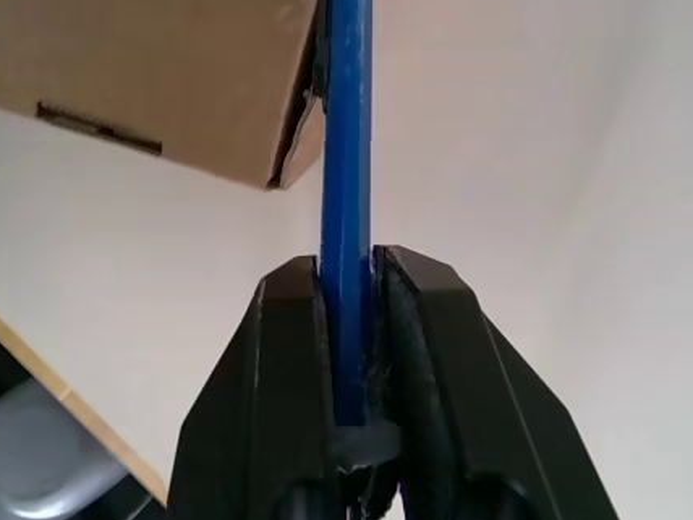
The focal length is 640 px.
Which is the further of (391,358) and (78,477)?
(78,477)

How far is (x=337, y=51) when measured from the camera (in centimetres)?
9.1

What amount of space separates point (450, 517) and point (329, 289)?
3.2 cm

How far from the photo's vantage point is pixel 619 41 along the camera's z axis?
0.623 ft

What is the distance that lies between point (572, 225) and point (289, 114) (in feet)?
0.381

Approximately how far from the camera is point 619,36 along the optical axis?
0.190 meters

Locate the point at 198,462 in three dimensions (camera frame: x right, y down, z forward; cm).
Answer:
(-1.4, 1.9, 6.2)

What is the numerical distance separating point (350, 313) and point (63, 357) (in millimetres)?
207

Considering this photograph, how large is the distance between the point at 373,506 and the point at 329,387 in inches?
0.66

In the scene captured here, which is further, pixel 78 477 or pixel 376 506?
pixel 78 477

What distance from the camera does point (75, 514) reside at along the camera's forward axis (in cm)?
38.6

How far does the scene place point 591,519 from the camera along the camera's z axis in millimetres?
60

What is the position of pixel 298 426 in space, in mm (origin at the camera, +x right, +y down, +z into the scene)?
(-5, 16, 62)

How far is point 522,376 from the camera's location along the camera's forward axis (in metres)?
0.069

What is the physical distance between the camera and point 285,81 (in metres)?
0.118

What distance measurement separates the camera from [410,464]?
71mm

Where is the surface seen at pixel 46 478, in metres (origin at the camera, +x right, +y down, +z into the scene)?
(-0.175, 0.127, 0.371)

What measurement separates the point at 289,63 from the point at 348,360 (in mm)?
62

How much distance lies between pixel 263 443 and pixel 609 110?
17.1 centimetres

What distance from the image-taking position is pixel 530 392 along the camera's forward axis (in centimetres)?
6.8
